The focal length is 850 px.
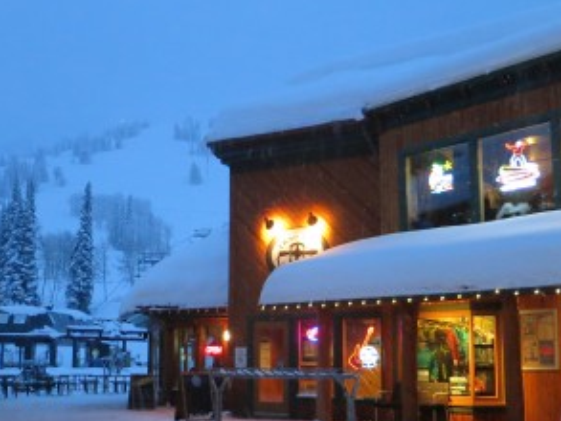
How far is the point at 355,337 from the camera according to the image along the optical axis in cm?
1805

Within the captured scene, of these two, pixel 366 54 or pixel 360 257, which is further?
pixel 366 54

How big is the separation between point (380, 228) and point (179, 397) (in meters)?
5.53

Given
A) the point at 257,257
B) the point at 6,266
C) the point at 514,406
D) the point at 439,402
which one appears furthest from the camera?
the point at 6,266

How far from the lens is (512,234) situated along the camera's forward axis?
13.4 meters

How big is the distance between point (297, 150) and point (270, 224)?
1821 millimetres

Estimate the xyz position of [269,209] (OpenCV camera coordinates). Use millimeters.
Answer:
(-283, -13, 19856)

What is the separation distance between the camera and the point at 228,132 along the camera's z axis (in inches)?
809

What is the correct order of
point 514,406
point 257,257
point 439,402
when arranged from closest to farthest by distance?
point 514,406 < point 439,402 < point 257,257

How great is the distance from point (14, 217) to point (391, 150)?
64.0 m

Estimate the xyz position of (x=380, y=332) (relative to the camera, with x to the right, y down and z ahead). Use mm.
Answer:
(2040, 2522, 17647)

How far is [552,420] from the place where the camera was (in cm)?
1419

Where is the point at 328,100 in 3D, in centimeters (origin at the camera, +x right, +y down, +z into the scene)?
(105, -247, 1948)

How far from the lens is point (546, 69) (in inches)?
583

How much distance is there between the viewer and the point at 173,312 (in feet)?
73.3

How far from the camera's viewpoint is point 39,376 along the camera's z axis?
30615 millimetres

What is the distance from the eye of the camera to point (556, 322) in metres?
14.3

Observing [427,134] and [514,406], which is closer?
[514,406]

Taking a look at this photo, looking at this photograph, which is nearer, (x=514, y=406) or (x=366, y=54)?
(x=514, y=406)

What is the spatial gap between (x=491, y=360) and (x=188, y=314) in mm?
9188

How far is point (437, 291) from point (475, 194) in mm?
2993

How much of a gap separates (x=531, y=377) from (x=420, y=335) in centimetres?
243

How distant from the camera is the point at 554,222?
13.4 metres
